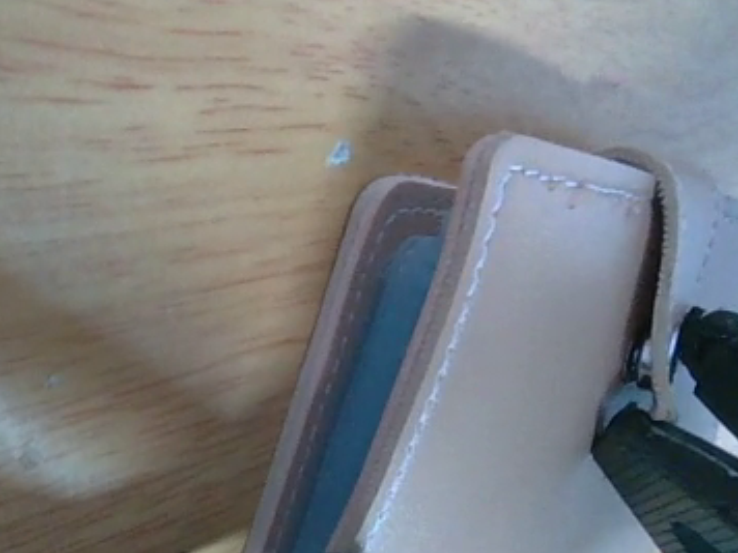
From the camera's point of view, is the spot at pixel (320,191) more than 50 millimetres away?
yep
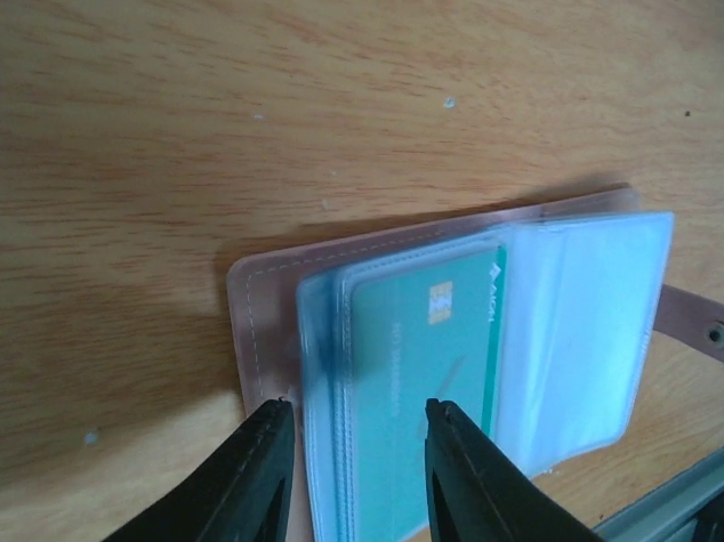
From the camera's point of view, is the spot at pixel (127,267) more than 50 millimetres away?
yep
